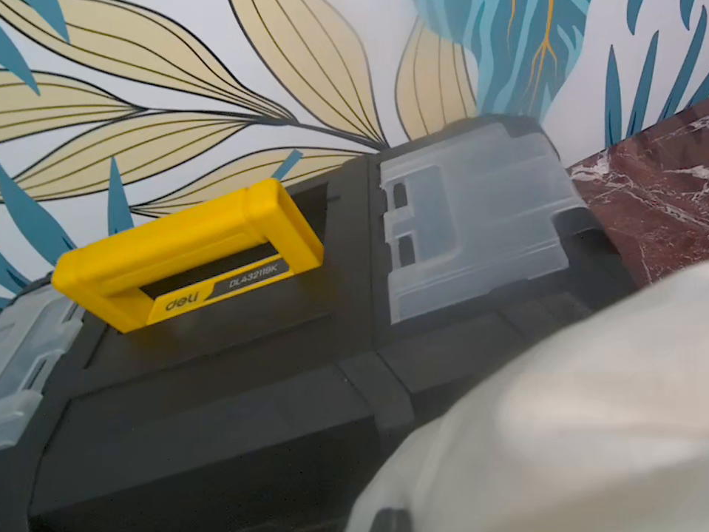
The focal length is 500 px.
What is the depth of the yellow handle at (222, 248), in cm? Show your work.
Real size ≈ 12.5 cm
Edges: (76, 302), (304, 218)
Apparent size = √((304 - 76)² + (302 - 218)²) = 243 px
Depth = focal length · real size / apparent size = 500 · 12.5 / 243 = 25.7 cm
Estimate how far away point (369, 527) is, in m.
0.085
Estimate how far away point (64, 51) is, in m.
0.379
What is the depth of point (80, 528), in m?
0.233
